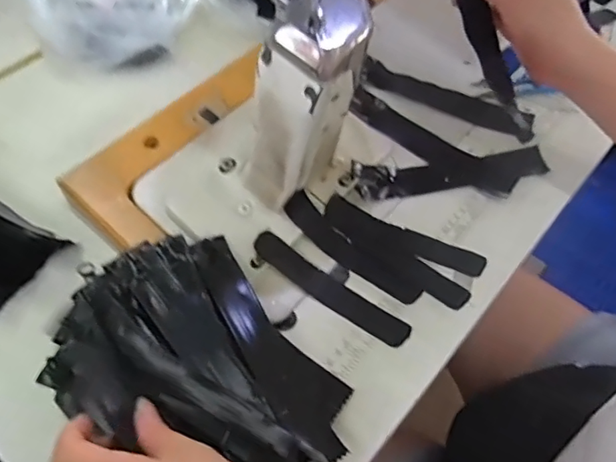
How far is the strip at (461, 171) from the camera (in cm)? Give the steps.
Edge pixels: (353, 186), (549, 167)
Actual size ≈ 18.5 cm
Apparent size = √((549 - 353)² + (186 - 167)²) = 197 px
Focal length ≈ 530 px
Depth = focal length × actual size / apparent size = 530 × 18.5 / 197 = 49.8 cm
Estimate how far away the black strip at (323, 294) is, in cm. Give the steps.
Edge pixels: (255, 240), (405, 340)
Actual size ≈ 14.7 cm
Apparent size = √((405 - 255)² + (340 - 240)²) = 180 px
Depth = focal length × actual size / apparent size = 530 × 14.7 / 180 = 43.3 cm
